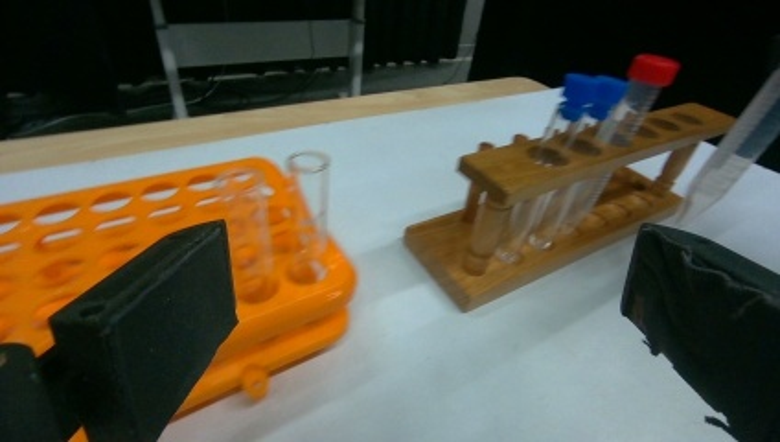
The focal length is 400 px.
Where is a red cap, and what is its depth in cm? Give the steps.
Location: (653, 69)
Endpoints: (650, 84), (657, 56)
Apparent span = √((657 − 650)² + (84 − 56)²) = 29 px
Real span ≈ 1.6 cm
Depth = focal length × real span ÷ apparent span = 400 × 1.6 ÷ 29 = 22.1 cm
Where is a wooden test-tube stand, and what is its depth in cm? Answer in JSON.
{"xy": [453, 240], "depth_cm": 25.8}
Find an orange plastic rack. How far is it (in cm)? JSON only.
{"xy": [76, 232], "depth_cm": 18.7}
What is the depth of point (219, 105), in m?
1.78
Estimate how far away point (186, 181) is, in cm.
22.3
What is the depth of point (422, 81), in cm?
228.9
